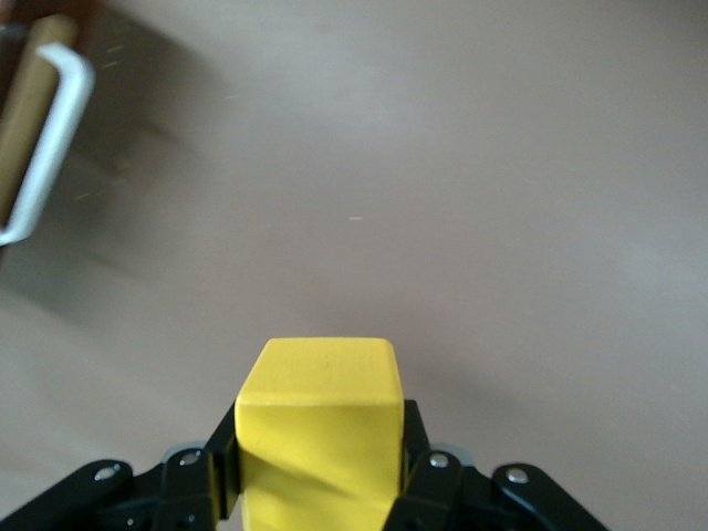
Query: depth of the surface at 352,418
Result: Approximately 14.8 cm
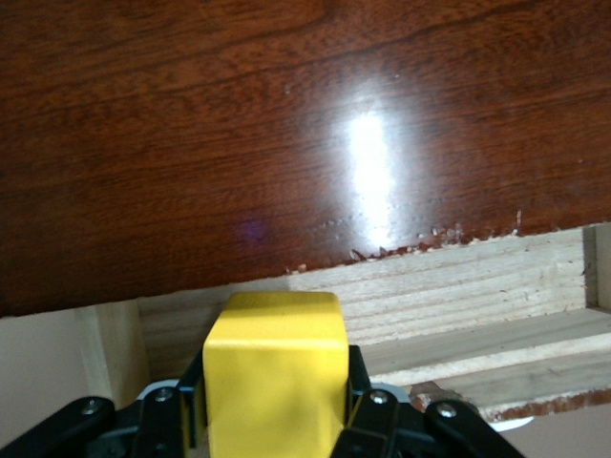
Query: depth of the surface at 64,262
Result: Approximately 13.5 cm
